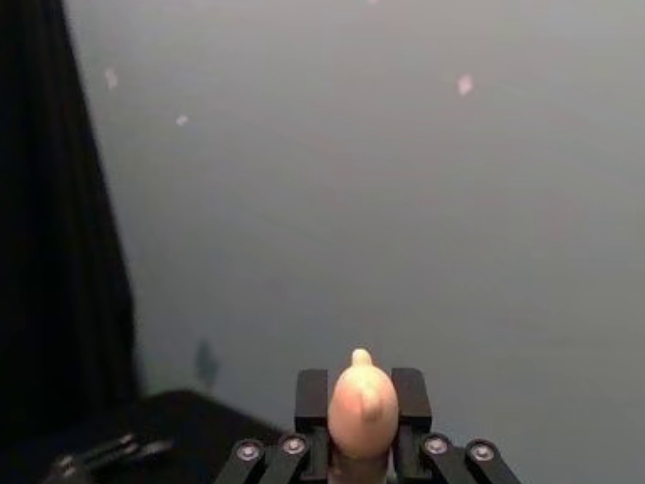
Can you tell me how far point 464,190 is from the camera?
0.507m

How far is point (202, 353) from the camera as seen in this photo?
0.907 meters

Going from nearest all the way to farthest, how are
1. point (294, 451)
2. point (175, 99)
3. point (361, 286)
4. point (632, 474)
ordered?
1. point (294, 451)
2. point (632, 474)
3. point (361, 286)
4. point (175, 99)

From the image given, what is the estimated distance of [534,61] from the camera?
43.4 cm

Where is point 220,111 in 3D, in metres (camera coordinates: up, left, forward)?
(0.147, 0.115, 0.739)

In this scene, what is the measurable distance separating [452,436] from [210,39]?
477 millimetres

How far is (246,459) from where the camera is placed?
0.443ft

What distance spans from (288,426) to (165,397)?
0.240 m

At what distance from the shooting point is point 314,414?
14.7 cm

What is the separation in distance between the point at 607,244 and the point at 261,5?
402 mm

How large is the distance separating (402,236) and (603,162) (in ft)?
0.639

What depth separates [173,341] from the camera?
970 millimetres

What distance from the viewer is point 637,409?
0.443 metres

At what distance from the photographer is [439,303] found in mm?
556

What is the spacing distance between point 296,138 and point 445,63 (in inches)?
7.89

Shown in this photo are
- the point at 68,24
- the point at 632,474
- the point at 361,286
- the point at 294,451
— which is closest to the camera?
the point at 294,451

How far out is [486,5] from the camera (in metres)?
0.451

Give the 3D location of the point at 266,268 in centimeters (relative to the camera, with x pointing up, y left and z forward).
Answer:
(-2.8, 6.2, 74.0)

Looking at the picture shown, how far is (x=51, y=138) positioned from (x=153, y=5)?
30.8 centimetres

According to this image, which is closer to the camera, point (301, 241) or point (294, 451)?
point (294, 451)

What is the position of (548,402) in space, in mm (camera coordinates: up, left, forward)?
(-117, -166, 496)

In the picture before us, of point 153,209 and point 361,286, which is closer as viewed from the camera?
point 361,286
